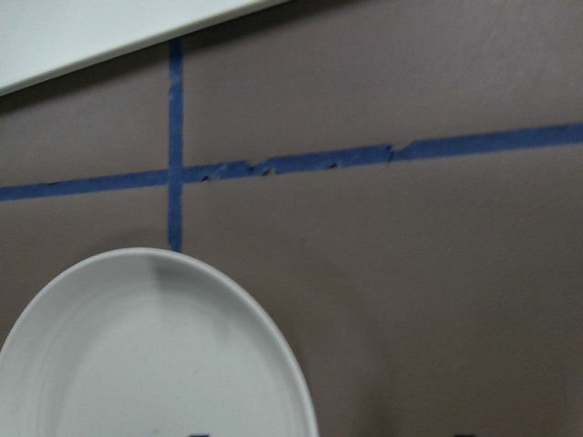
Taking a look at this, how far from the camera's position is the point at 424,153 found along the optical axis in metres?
0.216

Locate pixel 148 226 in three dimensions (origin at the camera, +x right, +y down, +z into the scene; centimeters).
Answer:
(-8.9, 0.6, 25.8)

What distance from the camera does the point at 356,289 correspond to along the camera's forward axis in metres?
0.218

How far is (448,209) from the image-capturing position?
209 mm

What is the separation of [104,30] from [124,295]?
176 mm

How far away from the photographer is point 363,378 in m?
0.212

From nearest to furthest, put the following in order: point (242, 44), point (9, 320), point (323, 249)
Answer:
point (323, 249)
point (242, 44)
point (9, 320)

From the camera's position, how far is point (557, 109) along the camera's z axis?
200 mm

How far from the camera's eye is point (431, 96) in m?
0.218

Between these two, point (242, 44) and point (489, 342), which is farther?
point (242, 44)

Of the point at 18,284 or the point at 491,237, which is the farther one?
the point at 18,284

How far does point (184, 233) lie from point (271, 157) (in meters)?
0.069

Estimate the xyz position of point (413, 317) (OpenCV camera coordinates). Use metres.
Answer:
(0.060, 0.050, 0.209)

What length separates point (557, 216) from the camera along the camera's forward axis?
0.641 feet

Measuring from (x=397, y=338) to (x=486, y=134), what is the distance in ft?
0.362

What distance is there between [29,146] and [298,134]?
0.195m

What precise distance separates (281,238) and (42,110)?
0.198m

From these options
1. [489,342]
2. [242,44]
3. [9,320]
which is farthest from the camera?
[9,320]

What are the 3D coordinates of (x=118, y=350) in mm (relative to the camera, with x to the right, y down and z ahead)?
(-104, 80, 251)

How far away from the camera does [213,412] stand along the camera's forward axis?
0.753 ft

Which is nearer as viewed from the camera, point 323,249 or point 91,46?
point 323,249

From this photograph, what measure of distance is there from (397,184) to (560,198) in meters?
0.074

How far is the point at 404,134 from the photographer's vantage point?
0.220m
